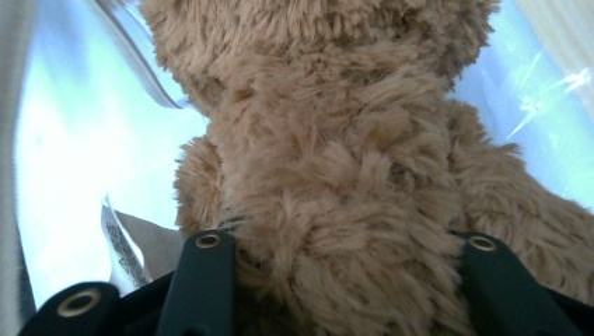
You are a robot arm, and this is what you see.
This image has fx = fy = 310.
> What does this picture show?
A close-up of a fluffy brown plush toy, with its head cut off by the top of the frame, between the black gripper fingers at the bottom and in front of a bright, pale bluish background.
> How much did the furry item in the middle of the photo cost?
The photo gives no way to tell what it cost.
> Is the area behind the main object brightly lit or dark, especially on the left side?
It is brightly lit, with the left side looking washed out.
> How far back from the lens is the brown plush bear at (336, 182)? Report lengths in millimeters.
It's 77 mm away.
